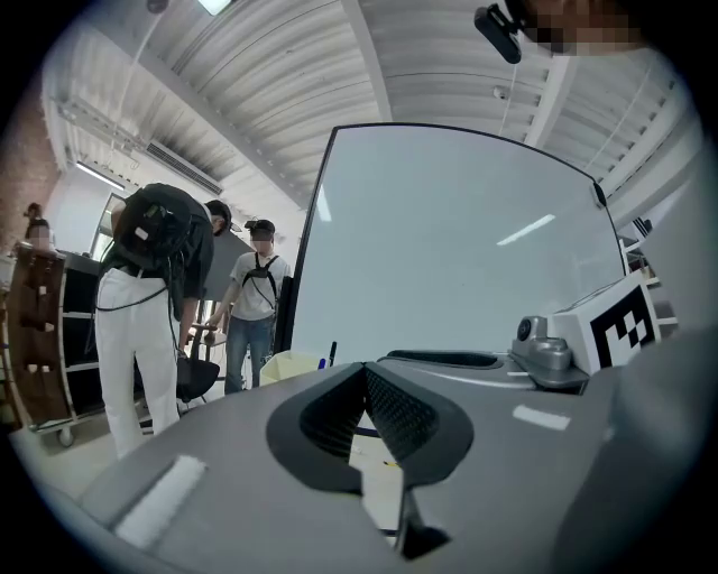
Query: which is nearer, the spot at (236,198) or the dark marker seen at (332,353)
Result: The dark marker seen at (332,353).
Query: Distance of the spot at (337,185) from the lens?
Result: 418 mm.
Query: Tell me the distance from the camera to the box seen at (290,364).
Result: 294 mm.
